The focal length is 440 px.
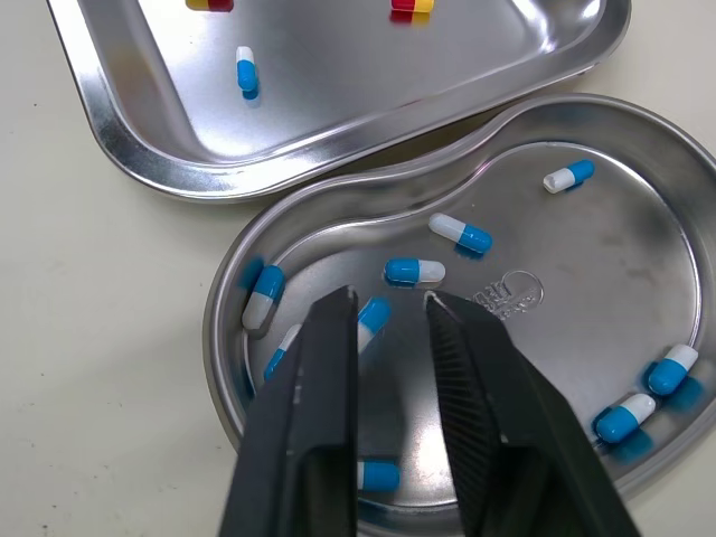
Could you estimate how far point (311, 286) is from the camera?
0.147 m

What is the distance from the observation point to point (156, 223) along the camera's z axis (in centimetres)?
15.4

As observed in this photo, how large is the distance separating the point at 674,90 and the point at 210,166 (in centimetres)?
18.9

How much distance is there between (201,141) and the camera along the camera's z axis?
16.6 cm

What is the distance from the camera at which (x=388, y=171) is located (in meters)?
0.143

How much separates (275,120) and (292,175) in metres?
0.043

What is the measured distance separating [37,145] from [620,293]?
0.222 m

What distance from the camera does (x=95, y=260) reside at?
0.488ft

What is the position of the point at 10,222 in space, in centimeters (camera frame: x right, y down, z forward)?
(-12.3, -1.7, 15.2)

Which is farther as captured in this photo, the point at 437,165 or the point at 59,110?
the point at 59,110

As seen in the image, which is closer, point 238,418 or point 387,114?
point 238,418

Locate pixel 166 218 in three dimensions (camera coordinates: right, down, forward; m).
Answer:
(-0.069, -0.018, 0.155)

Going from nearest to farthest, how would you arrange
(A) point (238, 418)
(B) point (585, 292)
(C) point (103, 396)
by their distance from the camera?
(A) point (238, 418) → (C) point (103, 396) → (B) point (585, 292)

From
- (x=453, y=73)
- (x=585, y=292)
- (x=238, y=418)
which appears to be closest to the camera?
(x=238, y=418)

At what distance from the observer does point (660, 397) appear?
0.450ft

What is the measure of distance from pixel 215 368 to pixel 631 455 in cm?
11.9

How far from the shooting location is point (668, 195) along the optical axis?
160 millimetres

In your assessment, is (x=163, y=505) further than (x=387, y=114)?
No

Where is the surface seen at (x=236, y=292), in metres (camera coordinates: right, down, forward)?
(-0.037, 0.007, 0.130)

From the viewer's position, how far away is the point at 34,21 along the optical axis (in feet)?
0.601

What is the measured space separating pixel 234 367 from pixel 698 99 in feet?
0.692

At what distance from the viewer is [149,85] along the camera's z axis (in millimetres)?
162

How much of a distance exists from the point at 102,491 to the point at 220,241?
8.3cm
